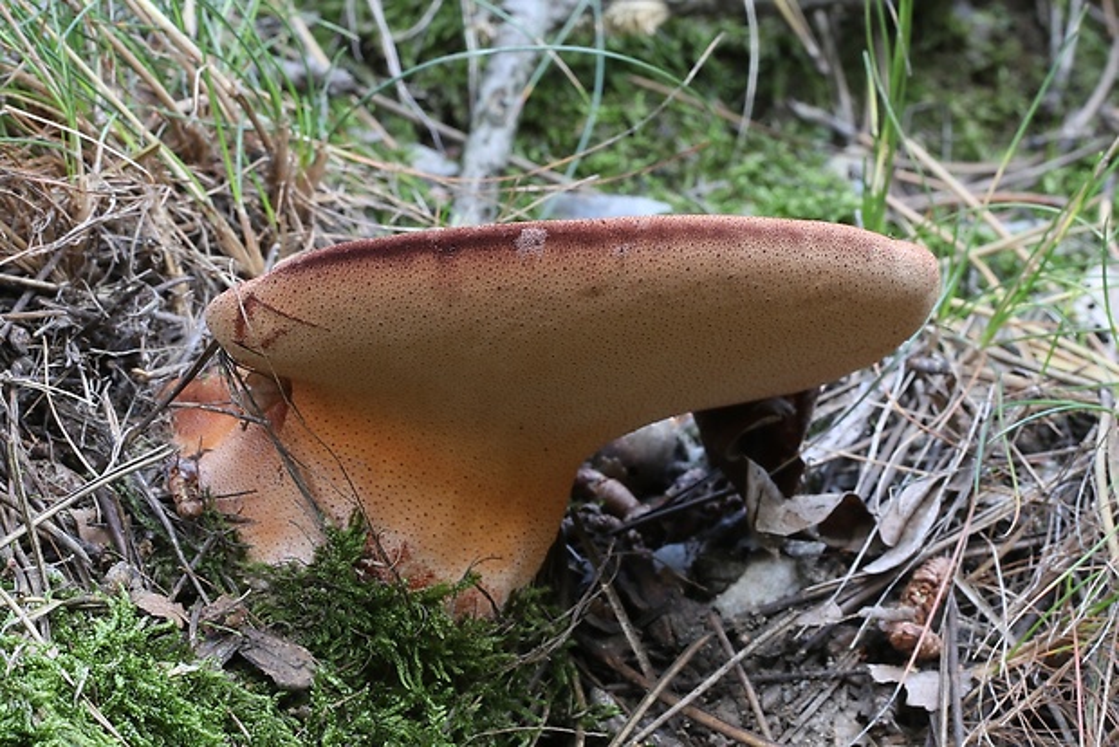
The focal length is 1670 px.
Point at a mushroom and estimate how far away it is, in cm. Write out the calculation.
Pixel: (518, 368)
Edges: (183, 450), (930, 260)
Size in the image = √((930 - 183)² + (450 - 260)²) = 771 px
True size ≈ 14.5 cm
Depth = focal length · true size / size in the image = 1670 · 14.5 / 771 = 31.4 cm
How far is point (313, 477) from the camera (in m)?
0.334
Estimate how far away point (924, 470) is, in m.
0.409
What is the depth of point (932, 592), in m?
0.367
